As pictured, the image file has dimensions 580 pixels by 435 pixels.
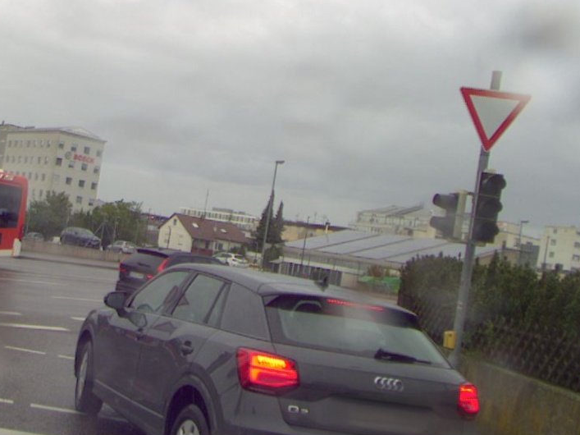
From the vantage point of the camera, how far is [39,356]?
33.2 ft

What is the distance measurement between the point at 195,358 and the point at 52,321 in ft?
34.4

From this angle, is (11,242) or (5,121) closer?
(5,121)

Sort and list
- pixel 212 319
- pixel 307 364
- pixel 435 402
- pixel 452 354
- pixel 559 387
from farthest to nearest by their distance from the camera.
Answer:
1. pixel 559 387
2. pixel 212 319
3. pixel 452 354
4. pixel 435 402
5. pixel 307 364

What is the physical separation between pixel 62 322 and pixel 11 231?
13192mm

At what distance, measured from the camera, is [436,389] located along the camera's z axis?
4.82 meters

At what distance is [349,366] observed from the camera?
183 inches

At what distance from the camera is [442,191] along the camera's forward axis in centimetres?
1060

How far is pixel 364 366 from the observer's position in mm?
4613

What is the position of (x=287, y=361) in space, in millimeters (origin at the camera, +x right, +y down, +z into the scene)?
(-33, 764, 4555)

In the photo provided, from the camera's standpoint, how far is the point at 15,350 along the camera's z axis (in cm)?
999

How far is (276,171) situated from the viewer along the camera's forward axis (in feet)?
182

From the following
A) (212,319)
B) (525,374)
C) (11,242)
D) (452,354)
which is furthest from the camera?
(11,242)

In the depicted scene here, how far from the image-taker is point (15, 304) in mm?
16160

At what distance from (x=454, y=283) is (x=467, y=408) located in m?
7.41

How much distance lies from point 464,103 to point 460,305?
101 inches

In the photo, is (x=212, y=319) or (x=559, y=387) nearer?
(x=212, y=319)

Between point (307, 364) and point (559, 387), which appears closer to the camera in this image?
point (307, 364)

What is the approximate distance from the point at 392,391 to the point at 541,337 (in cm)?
564

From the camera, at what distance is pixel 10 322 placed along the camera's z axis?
43.3ft

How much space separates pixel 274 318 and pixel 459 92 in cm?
616

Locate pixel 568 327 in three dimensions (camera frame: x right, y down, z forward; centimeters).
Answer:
(293, 115, 966)

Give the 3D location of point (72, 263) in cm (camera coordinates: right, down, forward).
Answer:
(-1117, 225, 4043)
